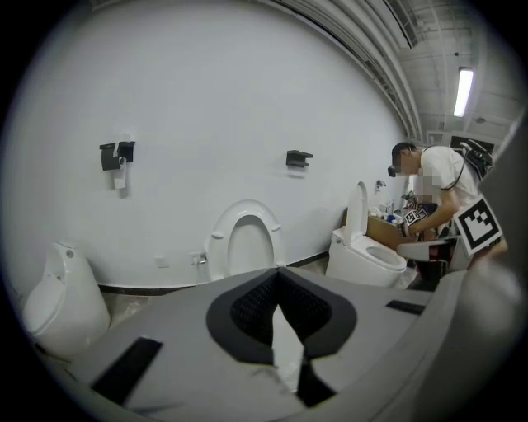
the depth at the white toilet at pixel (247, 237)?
54.2 centimeters
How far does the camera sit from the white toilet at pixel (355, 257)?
83.1 centimeters
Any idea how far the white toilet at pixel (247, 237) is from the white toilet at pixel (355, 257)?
85.3 centimeters
